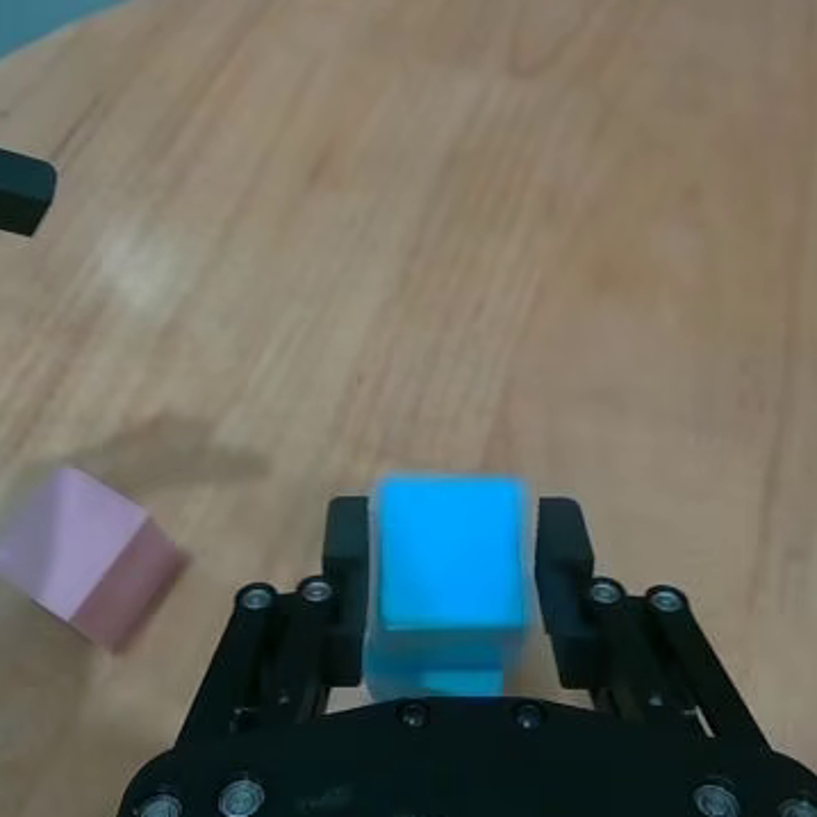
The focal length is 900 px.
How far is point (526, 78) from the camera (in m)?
0.351
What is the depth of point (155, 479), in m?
0.260
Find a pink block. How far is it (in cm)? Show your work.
Position in the image: (83, 549)
Opposite edges: (24, 507), (153, 601)
Size in the image = sqrt((153 - 24)^2 + (601 - 507)^2) = 160 px
True size: about 4.2 cm
Depth = focal length * true size / size in the image = 900 * 4.2 / 160 = 23.6 cm
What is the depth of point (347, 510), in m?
0.164
